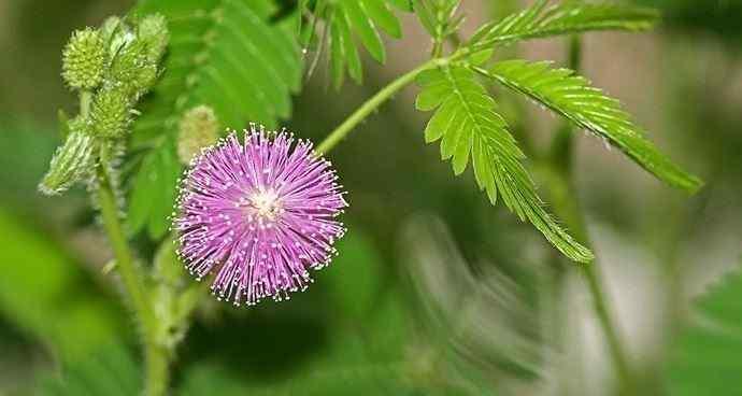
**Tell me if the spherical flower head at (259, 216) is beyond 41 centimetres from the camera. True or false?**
False.

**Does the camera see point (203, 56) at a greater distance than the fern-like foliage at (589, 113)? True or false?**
True.

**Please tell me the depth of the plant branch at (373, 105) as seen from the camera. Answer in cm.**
19.3 centimetres.

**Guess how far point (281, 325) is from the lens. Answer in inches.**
11.2 inches.

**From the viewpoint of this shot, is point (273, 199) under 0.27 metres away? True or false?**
True.

